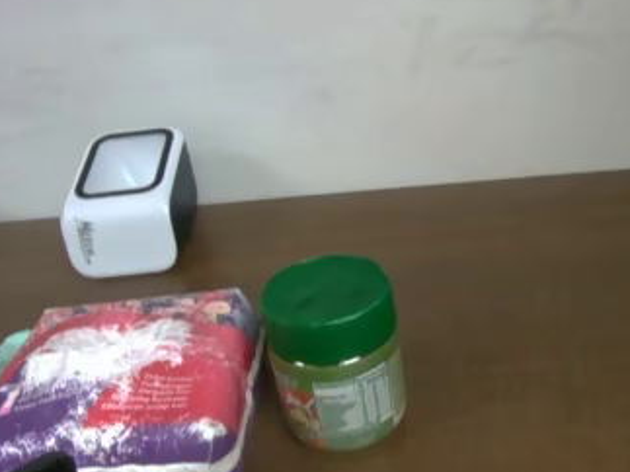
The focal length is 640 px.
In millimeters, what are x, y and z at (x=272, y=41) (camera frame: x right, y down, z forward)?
(-36, -173, 581)

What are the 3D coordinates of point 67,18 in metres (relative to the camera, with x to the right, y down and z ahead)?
(-0.216, -0.192, 0.597)

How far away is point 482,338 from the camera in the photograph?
396mm

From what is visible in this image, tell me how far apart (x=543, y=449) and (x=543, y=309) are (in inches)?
5.03

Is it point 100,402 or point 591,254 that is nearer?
point 100,402

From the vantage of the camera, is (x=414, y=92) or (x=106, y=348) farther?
(x=414, y=92)

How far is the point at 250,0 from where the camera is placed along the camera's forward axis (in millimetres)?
568

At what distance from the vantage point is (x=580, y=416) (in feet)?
1.054

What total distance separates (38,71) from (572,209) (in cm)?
50.3

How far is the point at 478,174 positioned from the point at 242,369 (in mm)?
365

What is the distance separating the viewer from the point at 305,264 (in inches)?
13.40

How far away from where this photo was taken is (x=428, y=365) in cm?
38.2

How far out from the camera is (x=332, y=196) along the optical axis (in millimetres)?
635

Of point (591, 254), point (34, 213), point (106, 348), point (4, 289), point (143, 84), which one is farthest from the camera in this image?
point (34, 213)

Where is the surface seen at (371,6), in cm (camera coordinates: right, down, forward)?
(5.1, -19.9, 55.5)

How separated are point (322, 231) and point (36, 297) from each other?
241 millimetres

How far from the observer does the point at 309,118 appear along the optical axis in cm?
61.0

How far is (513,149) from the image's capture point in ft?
1.957

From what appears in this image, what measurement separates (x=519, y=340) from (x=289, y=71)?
1.094 ft

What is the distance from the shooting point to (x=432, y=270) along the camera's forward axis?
481 millimetres

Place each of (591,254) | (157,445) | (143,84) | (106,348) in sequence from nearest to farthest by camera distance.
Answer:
(157,445) → (106,348) → (591,254) → (143,84)

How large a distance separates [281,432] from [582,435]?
6.37 inches

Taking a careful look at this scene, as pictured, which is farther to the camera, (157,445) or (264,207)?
(264,207)
